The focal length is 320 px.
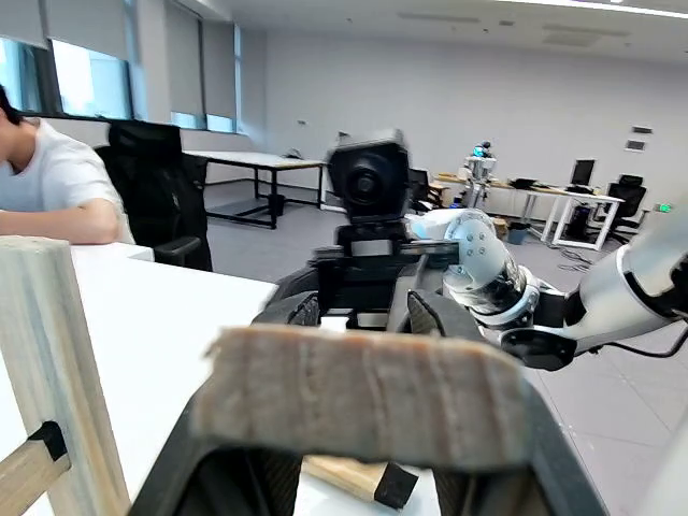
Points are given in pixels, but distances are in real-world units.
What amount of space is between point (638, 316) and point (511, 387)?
30.3 cm

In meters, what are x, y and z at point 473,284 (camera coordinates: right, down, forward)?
(0.111, 0.006, 0.297)

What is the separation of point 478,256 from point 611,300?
0.120 metres

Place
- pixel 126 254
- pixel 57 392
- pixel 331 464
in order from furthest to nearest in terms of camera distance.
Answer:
pixel 126 254, pixel 331 464, pixel 57 392

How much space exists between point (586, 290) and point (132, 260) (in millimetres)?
774

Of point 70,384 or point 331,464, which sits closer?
point 70,384

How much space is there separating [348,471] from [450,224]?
23.5cm

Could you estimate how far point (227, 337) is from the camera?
0.062 meters

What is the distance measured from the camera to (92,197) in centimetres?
76.7

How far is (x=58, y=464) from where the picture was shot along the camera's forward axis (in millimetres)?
164

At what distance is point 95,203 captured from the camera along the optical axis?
0.752m

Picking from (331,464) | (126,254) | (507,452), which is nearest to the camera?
(507,452)

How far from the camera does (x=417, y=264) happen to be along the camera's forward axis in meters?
0.197

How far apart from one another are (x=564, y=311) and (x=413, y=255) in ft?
0.692

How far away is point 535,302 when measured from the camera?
325mm

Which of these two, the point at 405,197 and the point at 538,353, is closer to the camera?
the point at 405,197

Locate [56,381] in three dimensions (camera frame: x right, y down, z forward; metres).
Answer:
(-0.143, 0.050, 0.156)

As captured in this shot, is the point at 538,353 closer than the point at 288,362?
No

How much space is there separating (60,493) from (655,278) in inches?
16.70

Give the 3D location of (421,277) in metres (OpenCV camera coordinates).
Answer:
(0.040, 0.000, 0.189)

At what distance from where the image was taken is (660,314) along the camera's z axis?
0.264 meters

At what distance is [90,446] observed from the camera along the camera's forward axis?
171mm

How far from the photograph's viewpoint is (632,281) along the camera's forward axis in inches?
10.69
